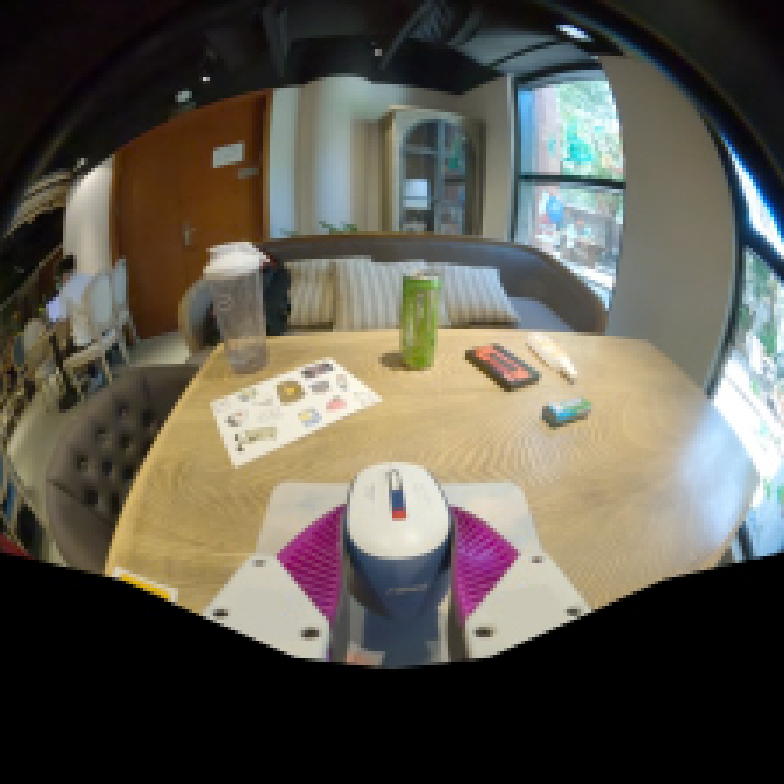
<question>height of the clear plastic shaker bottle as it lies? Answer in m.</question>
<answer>As it sits, the clear plastic shaker bottle is 0.20 m tall.</answer>
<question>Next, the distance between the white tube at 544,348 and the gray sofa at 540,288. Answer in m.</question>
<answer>The gray sofa at 540,288 lies at a distance from the white tube at 544,348 of about 1.07 m.</answer>
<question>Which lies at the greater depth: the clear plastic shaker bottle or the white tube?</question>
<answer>Seen from the camera, of the clear plastic shaker bottle and the white tube the further one is the white tube.</answer>
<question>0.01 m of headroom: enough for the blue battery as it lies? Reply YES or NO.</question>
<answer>NO</answer>
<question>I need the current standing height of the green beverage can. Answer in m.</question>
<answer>The green beverage can rises 0.14 m from the tabletop.</answer>
